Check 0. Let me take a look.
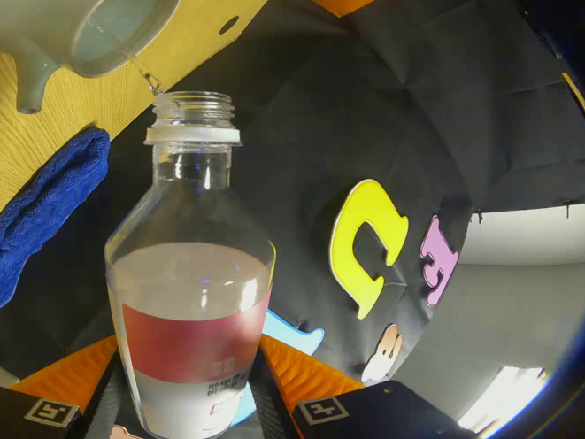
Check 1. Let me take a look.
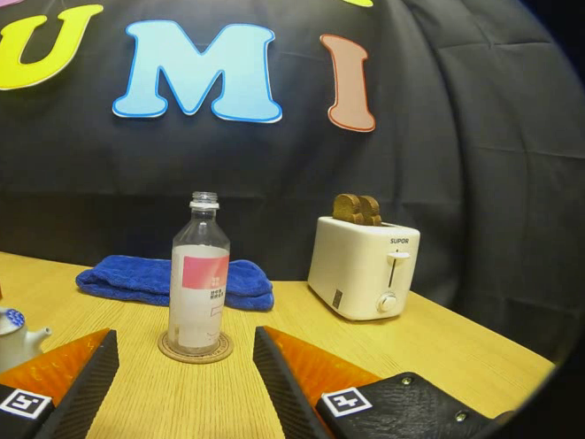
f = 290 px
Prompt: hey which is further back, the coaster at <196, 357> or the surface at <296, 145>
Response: The surface at <296, 145>

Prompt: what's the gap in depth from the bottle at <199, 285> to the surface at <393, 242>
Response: 0.143 meters

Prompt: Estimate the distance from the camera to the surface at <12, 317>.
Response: 0.128 meters

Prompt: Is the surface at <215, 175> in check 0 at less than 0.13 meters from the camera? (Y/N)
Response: Y

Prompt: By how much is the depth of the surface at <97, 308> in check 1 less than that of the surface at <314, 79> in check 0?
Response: 0.312 meters

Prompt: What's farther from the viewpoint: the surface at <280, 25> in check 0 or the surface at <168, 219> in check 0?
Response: The surface at <280, 25> in check 0

